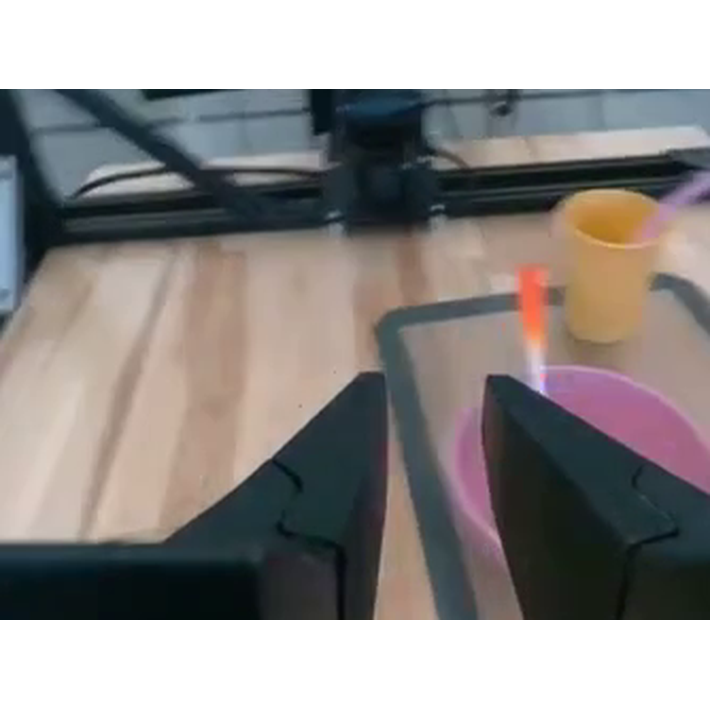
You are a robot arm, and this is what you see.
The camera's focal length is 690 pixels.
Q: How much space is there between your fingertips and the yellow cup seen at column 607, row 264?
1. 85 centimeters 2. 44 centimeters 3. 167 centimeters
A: 2
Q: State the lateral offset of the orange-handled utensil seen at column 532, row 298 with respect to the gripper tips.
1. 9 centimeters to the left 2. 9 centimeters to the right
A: 2
